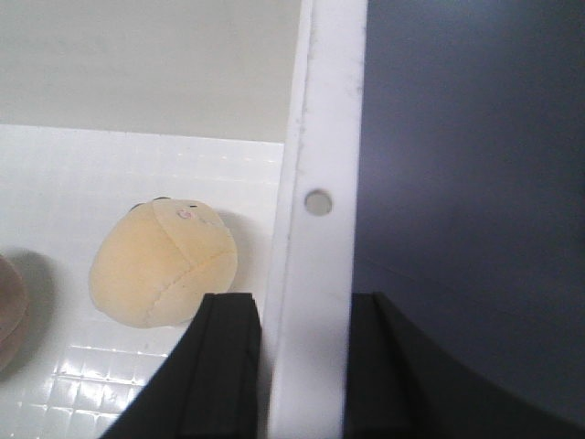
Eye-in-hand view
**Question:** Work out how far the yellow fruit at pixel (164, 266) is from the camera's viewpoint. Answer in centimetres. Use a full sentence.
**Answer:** From where the picture was taken, the yellow fruit at pixel (164, 266) is about 27.6 cm away.

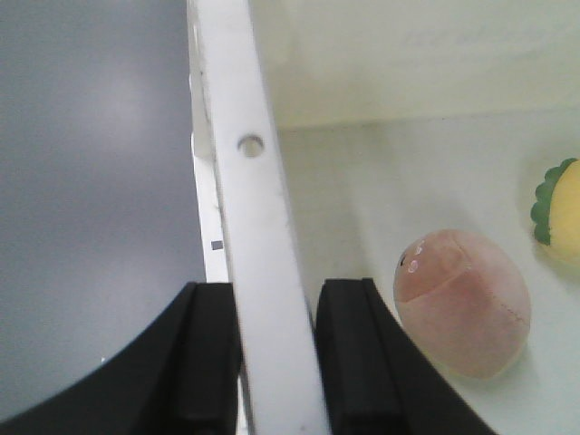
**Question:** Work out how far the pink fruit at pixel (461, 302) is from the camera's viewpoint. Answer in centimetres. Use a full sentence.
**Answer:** From where the picture was taken, the pink fruit at pixel (461, 302) is about 24.4 cm away.

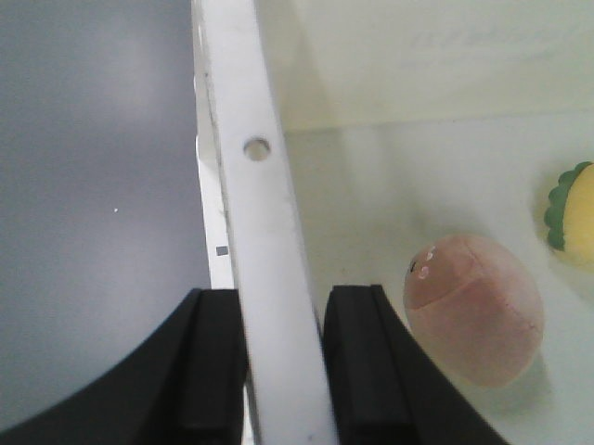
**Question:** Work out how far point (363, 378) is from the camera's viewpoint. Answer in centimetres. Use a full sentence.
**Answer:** From where the picture was taken, point (363, 378) is about 7.7 cm away.

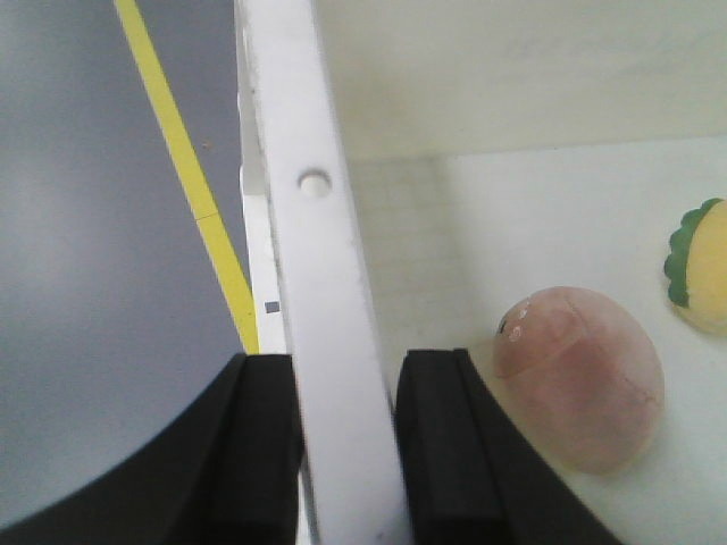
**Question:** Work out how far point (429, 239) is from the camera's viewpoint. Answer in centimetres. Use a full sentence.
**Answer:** From where the picture was taken, point (429, 239) is about 35.1 cm away.

